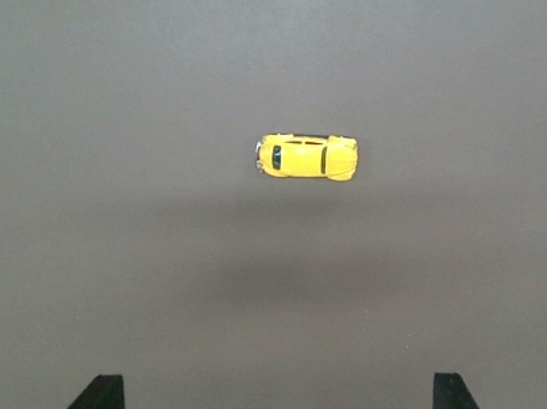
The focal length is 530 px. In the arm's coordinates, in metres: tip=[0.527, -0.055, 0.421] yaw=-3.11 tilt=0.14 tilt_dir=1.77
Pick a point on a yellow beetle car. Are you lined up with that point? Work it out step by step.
Yellow beetle car: at (284, 154)
Going straight down, the gripper lands at: (294, 156)
Offset right in the image ≈ -0.011 m
Offset up in the image ≈ 0.002 m
Image right, in the arm's axes = (cos(yaw), sin(yaw)) = (cos(-3.11), sin(-3.11)) = (-1.000, -0.032)
Image up, in the arm's axes = (-sin(yaw), cos(yaw)) = (0.032, -1.000)
Move = offset right × image right + offset up × image up = -0.011 × (-1.000, -0.032) + 0.002 × (0.032, -1.000) = (0.011, -0.002) m
Goal = tip + move = (0.527, -0.055) + (0.011, -0.002) = (0.538, -0.057) m
Distance to move = √(0.011² + (-0.002)²) = 0.011 m
Lined up (within 0.02 m)? 0.011 < 0.02, so yes
